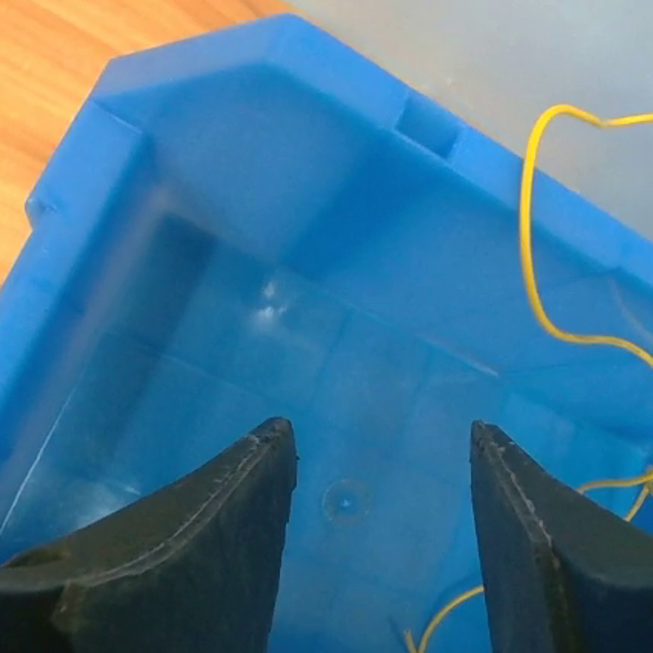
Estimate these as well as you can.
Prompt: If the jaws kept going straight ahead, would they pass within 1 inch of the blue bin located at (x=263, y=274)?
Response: nope

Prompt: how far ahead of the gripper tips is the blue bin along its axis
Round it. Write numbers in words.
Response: three inches

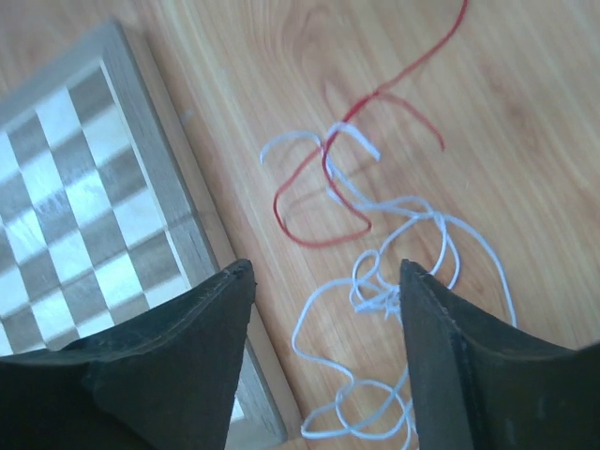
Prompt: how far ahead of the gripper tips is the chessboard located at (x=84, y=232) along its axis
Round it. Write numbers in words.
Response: three inches

